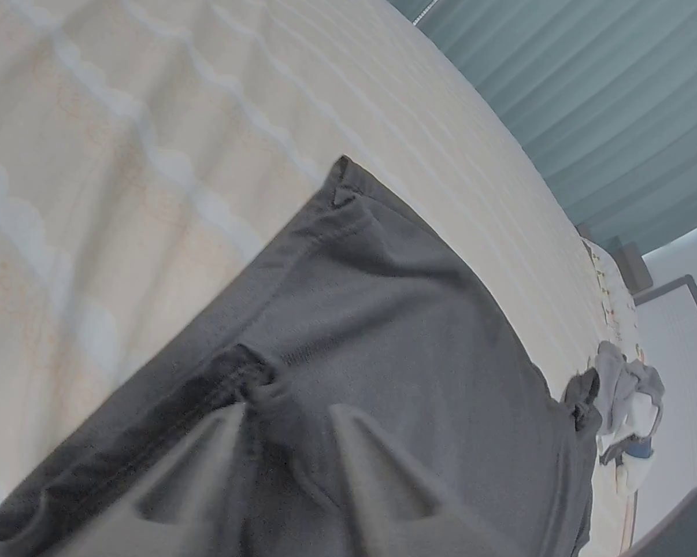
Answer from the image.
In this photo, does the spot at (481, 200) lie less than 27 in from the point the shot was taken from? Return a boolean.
true

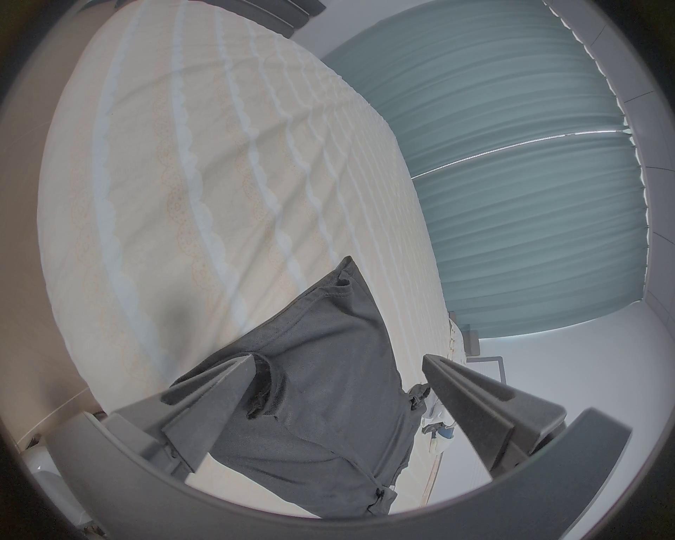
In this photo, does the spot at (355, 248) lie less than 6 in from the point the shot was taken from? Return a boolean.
false

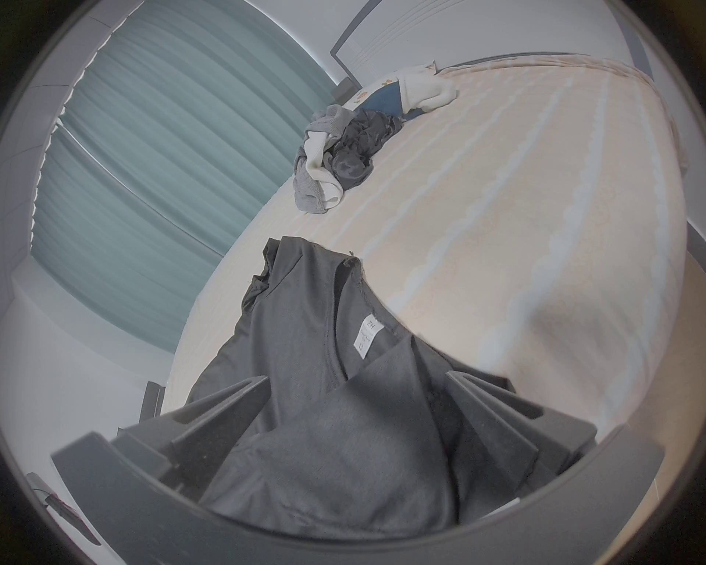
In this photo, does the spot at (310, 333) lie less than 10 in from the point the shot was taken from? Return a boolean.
true

